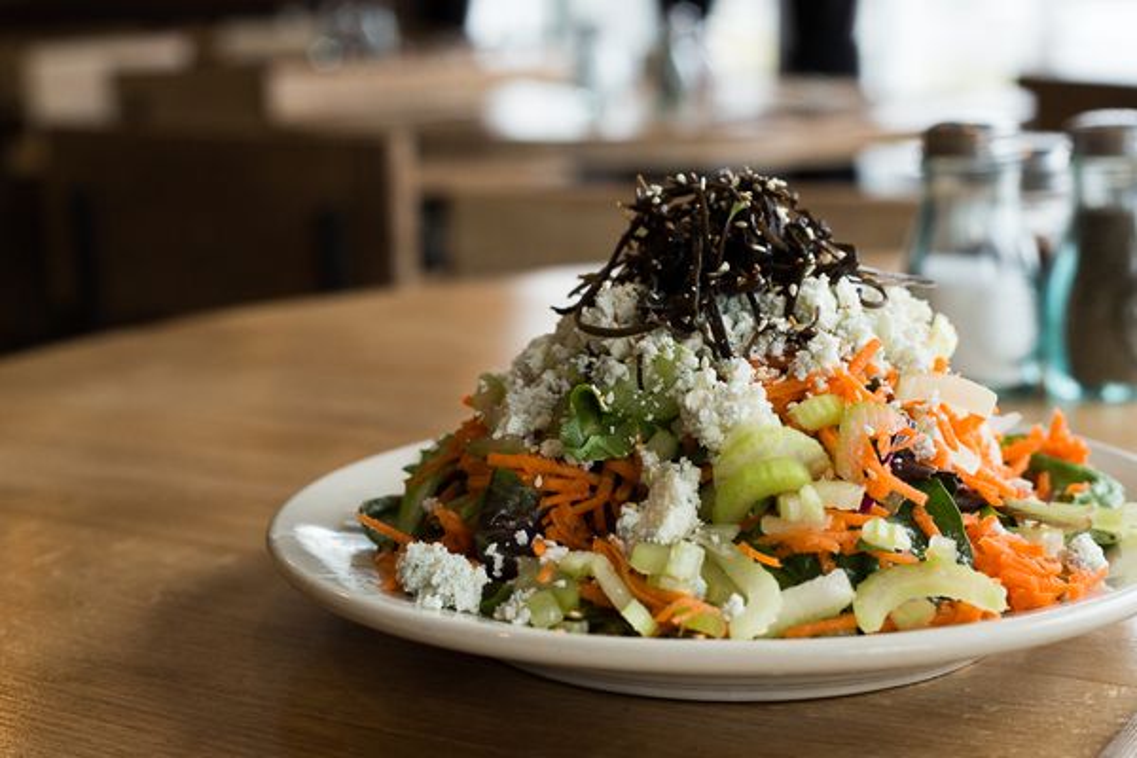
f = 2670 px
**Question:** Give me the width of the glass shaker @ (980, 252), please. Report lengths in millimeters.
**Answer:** I'd estimate 48 millimeters.

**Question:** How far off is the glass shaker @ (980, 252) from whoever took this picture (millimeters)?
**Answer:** Depth: 1016 millimeters.

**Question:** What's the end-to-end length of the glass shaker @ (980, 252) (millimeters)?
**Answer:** My estimate is 103 millimeters.

